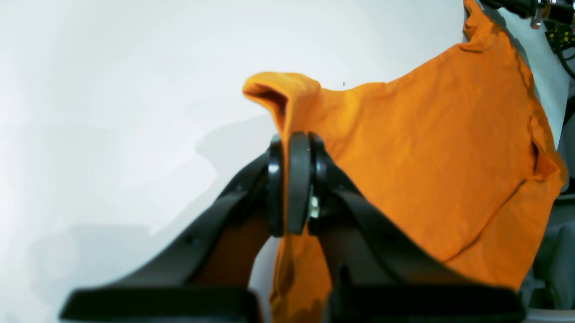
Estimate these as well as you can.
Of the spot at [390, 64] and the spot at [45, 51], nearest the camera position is the spot at [45, 51].
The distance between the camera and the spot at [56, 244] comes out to 0.112 m.
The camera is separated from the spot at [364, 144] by 0.196 m.
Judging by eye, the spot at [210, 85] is 0.158 m from the camera.
